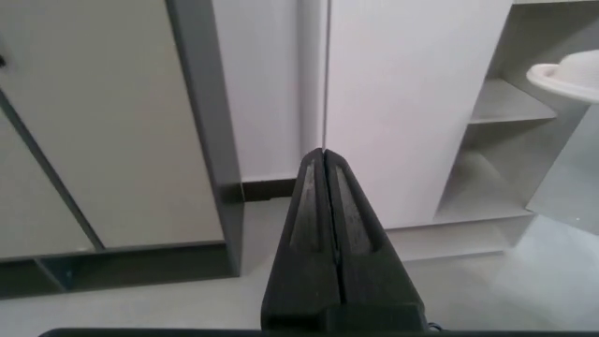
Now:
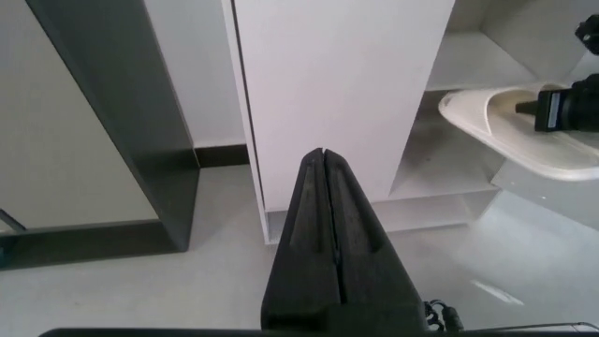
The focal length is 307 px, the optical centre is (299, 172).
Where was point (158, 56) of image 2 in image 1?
[226, 99]
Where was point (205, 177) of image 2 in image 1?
[249, 210]
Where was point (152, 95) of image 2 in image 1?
[223, 129]
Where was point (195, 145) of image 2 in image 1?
[242, 180]
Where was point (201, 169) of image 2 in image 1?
[245, 203]
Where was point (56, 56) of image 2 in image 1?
[183, 89]
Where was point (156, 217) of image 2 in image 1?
[222, 238]
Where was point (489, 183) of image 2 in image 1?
[524, 208]
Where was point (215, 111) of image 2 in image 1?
[266, 149]
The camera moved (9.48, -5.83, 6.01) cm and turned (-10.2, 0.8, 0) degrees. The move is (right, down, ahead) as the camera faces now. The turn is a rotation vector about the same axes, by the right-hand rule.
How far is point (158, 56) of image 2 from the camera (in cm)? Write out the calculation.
Same point in image 1: (226, 99)
Lens distortion: small
With the camera's turn undone = (226, 99) rotated by (10.2, -0.8, 0) degrees = (217, 38)
Parallax in x = 217 - 158 = 59 px
Pixels from centre = 217 - 299 = -82 px
Depth = (focal length · move right - pixels from centre · move ahead) / parallax = (307 · 9.48 - (-82) · 6.01) / 59 = (2910.36 - (-492.82)) / 59 = 3403.18 / 59 = 57.7 cm
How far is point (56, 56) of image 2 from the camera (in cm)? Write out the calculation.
Same point in image 1: (183, 89)
Lens distortion: small
With the camera's turn undone = (183, 89) rotated by (10.2, -0.8, 0) degrees = (170, 26)
Parallax in x = 170 - 56 = 114 px
Pixels from centre = 170 - 299 = -129 px
Depth = (focal length · move right - pixels from centre · move ahead) / parallax = (307 · 9.48 - (-129) · 6.01) / 114 = (2910.36 - (-775.29)) / 114 = 3685.65 / 114 = 32.3 cm
